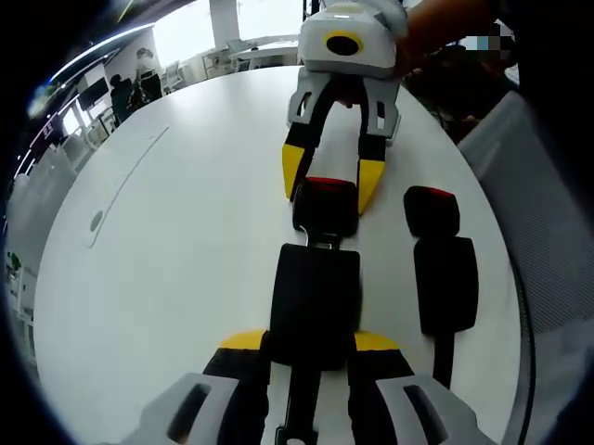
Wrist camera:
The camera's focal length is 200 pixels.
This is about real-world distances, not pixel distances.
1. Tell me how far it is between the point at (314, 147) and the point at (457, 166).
about 8.6 in
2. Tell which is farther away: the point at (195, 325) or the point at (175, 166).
the point at (175, 166)
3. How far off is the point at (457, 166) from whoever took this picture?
about 8.3 in
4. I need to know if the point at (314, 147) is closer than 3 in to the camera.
no
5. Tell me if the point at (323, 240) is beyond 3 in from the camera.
yes
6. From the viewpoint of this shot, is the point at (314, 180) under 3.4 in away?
no
